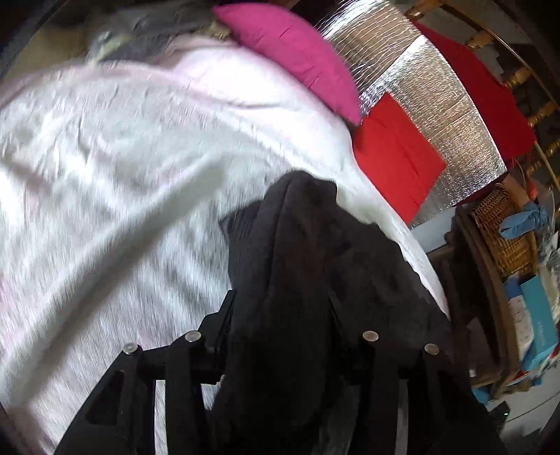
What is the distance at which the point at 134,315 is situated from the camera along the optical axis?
110mm

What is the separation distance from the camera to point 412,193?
2.498ft

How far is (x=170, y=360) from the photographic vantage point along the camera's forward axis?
60 millimetres

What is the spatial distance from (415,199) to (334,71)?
640 mm

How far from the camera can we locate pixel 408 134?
725mm

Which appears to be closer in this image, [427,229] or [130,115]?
[130,115]

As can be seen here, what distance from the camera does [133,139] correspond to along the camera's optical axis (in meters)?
0.17

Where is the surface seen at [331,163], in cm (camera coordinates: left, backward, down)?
(-12.2, -46.5, -18.0)

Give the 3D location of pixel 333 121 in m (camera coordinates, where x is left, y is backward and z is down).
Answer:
(-0.137, -0.467, -0.300)

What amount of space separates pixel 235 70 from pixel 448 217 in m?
1.20

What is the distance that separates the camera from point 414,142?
0.74 m

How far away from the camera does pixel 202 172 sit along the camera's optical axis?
0.699ft

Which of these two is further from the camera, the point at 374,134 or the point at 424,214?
the point at 424,214

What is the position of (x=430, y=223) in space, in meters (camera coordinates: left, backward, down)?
(-0.848, -0.988, -0.100)

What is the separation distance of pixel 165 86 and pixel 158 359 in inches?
15.44

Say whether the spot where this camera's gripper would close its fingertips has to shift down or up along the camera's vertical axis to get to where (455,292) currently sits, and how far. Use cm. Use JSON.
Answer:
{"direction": "down", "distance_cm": 23.3}

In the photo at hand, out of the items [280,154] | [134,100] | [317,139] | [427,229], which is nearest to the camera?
[134,100]

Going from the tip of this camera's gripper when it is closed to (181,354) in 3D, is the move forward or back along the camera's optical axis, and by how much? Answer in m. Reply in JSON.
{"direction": "back", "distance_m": 0.066}

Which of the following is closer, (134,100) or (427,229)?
(134,100)

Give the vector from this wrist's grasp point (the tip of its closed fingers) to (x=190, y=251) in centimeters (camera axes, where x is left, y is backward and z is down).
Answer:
(6.9, -3.0, -2.7)

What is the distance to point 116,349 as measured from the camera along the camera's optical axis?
0.09 meters

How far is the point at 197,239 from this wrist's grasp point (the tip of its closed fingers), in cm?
8.6

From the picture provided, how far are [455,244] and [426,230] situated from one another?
0.671 feet

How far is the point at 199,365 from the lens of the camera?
0.06 metres

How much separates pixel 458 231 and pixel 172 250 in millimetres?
1127

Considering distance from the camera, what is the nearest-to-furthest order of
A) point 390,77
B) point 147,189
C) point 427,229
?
1. point 147,189
2. point 390,77
3. point 427,229

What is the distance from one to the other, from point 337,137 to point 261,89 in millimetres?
224
